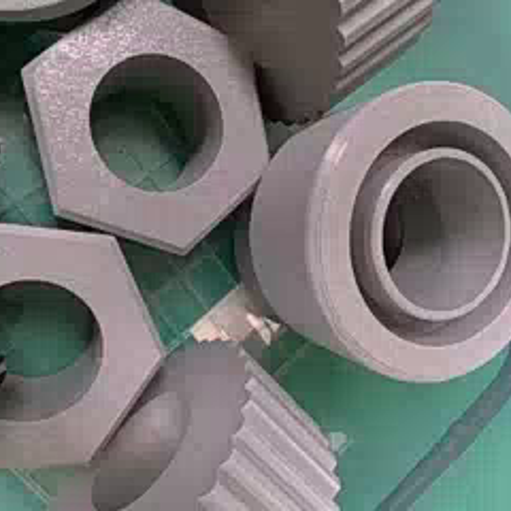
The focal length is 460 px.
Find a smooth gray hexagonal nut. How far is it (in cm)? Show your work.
Pixel: (154, 69)
Opposite edges: (40, 154), (258, 103)
Size in the image = sqrt((258 - 40)^2 + (154 - 103)^2) = 224 px
Actual size ≈ 9.4 cm
Depth = focal length * actual size / size in the image = 460 * 9.4 / 224 = 19.3 cm
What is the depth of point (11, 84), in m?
0.216
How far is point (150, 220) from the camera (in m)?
0.191
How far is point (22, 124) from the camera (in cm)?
21.9
